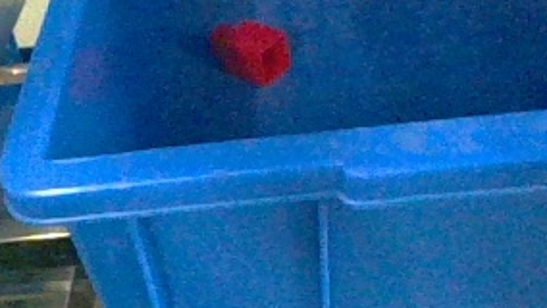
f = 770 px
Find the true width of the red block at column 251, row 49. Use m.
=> 0.055 m
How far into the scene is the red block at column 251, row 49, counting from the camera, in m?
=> 0.556 m
